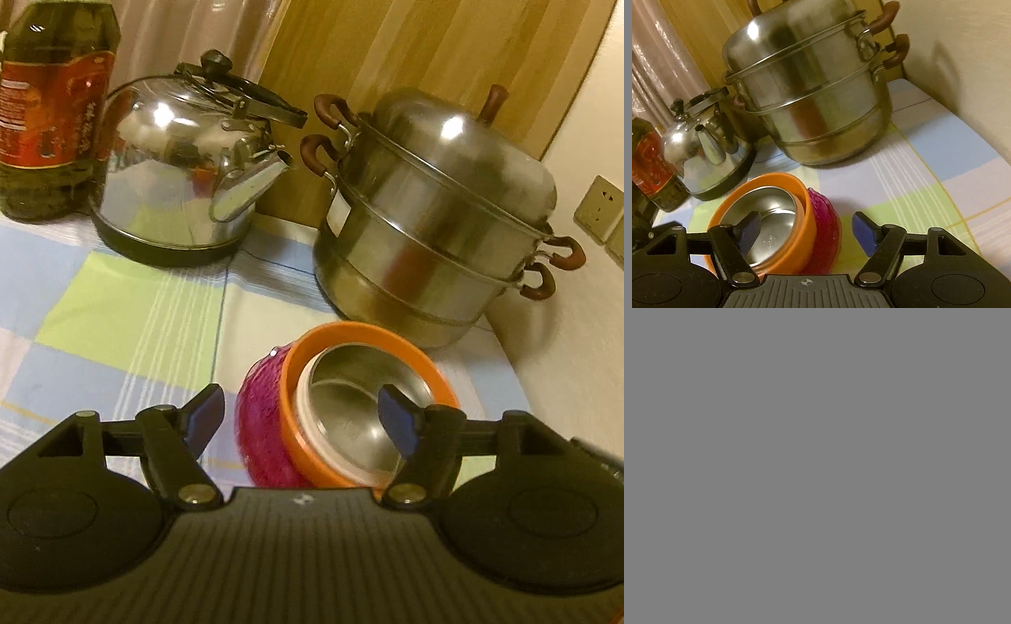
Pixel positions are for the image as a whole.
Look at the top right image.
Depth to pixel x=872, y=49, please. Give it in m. about 0.304 m
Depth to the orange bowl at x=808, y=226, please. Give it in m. about 0.200 m
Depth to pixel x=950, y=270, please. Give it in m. about 0.054 m
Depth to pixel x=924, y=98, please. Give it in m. about 0.443 m
